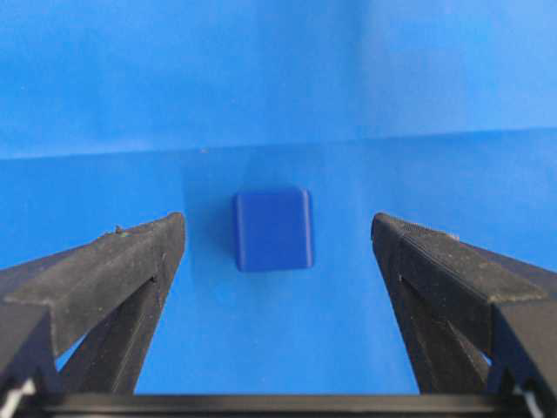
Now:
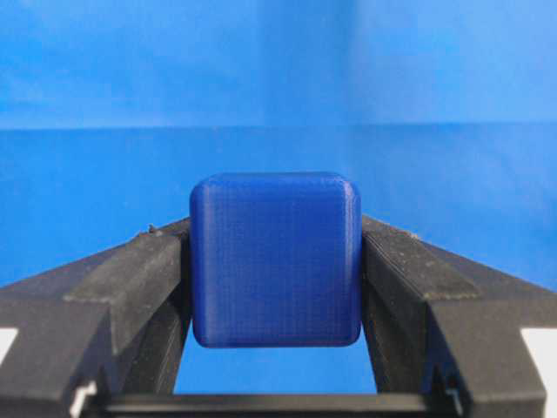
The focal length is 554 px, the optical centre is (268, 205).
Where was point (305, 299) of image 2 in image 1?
moved
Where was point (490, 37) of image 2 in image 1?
[527, 27]
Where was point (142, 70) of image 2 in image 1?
[117, 84]
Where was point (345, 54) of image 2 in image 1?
[355, 54]
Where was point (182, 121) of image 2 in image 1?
[167, 142]
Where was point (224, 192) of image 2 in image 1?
moved
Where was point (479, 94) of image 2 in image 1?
[515, 96]
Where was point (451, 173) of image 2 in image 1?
[480, 190]
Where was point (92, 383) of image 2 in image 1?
on the gripper
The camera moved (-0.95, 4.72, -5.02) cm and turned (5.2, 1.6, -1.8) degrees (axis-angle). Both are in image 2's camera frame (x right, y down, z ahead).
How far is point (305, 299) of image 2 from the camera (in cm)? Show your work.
In image 1: it moved, so can't triangulate
Depth: about 13.4 cm
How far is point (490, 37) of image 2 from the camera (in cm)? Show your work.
In image 1: (527, 27)
Lens distortion: small
Without the rotation = (527, 27) rotated by (-5.2, -1.6, 1.8) degrees = (507, 90)
Shift in y = 90 - 37 = 53 px
Pixels from centre = 90 - 205 = -115 px
Depth = (focal length * move down - pixels from centre * move ahead) / shift = (554 * 4.72 - (-115) * (-5.02)) / 53 = (2614.88 - 577.3) / 53 = 2037.58 / 53 = 38.4 cm
